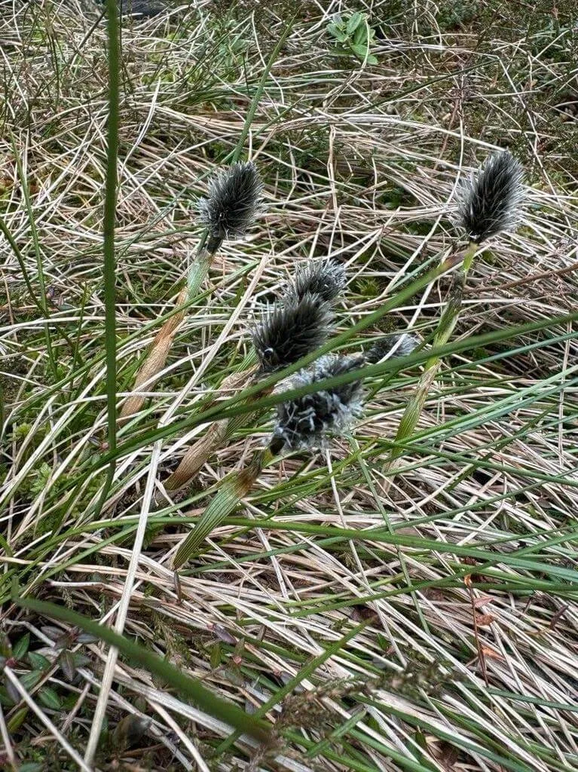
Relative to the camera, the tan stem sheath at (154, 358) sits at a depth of 23.6 cm.
